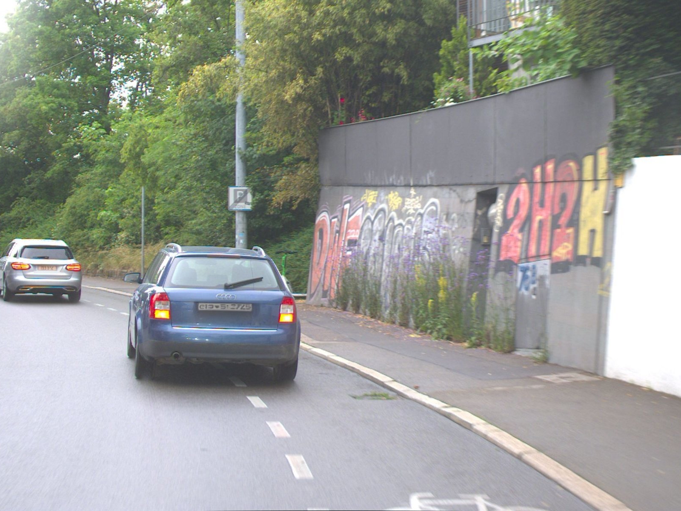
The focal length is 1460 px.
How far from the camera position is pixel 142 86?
194 feet

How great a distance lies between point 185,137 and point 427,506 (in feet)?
119

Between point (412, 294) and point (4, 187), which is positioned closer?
point (412, 294)

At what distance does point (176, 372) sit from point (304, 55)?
16.7m

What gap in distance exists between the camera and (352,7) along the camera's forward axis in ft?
97.1

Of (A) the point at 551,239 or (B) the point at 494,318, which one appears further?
(B) the point at 494,318

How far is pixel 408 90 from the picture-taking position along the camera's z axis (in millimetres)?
31036

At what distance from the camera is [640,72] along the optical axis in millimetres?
15288

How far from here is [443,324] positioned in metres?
21.4

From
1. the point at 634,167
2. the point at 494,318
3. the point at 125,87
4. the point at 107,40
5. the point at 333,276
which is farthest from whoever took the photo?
the point at 125,87

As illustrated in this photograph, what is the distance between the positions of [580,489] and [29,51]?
2118 inches

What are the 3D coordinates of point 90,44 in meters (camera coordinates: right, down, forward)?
(-10.26, -8.56, 59.56)

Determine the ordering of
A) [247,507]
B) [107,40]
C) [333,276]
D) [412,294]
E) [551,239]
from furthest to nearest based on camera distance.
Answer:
[107,40] → [333,276] → [412,294] → [551,239] → [247,507]

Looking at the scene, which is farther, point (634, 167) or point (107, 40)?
point (107, 40)

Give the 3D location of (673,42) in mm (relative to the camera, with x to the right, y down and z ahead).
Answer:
(3514, -2230, 15402)

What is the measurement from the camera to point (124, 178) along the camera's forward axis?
176ft

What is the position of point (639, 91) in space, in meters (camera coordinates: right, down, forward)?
(3.09, -1.67, 15.07)

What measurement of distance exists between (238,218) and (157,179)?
42.4 feet

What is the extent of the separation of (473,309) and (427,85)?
11.4 m

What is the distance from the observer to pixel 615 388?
567 inches

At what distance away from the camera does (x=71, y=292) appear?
1313 inches

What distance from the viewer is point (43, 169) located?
6718cm

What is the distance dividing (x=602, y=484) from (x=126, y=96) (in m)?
54.1
